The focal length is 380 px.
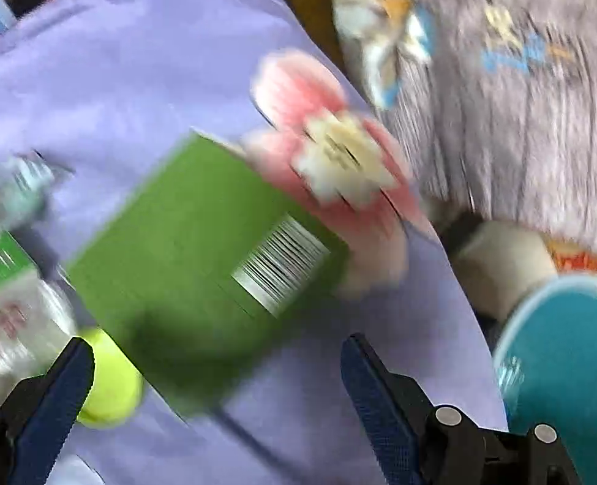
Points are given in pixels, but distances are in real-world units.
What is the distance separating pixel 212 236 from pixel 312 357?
0.09 meters

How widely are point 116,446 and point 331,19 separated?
1.662 ft

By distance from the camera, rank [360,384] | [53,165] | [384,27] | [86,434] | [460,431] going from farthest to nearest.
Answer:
1. [384,27]
2. [53,165]
3. [86,434]
4. [360,384]
5. [460,431]

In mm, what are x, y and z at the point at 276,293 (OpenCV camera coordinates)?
(-8, 19, 142)

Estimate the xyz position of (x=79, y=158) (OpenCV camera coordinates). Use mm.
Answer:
(-161, -64, 241)

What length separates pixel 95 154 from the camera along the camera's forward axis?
241 mm

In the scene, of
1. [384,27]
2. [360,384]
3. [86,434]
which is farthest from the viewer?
[384,27]

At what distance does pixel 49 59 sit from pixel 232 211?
0.944 feet

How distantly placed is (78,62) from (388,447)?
0.36 metres

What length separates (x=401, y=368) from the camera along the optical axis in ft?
0.60

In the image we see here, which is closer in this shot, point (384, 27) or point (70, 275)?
point (70, 275)

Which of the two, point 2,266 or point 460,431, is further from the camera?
point 2,266

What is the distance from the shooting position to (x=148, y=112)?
0.806 ft

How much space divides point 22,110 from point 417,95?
1.483 ft

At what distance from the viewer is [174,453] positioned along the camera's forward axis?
0.557 feet

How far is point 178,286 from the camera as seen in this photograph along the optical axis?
143 mm

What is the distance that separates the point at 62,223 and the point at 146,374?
15.5 cm

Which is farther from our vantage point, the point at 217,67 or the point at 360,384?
the point at 217,67

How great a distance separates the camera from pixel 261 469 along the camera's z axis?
16.6 centimetres

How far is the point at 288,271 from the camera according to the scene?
0.473ft

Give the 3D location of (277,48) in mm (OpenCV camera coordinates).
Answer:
(-10, -135, 239)

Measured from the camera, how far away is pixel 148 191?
160 millimetres

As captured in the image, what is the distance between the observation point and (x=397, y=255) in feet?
0.66
